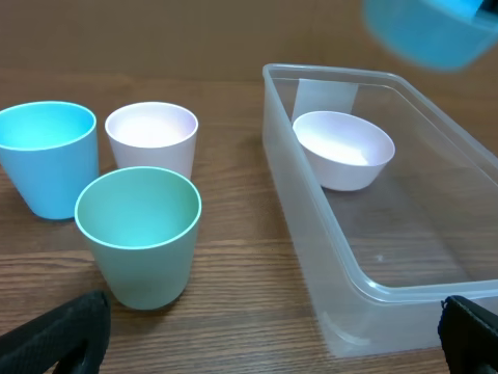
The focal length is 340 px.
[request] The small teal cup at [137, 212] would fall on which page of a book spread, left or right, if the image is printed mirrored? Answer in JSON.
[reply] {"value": "right"}
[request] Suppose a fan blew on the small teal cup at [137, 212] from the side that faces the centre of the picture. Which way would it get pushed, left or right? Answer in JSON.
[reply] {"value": "left"}
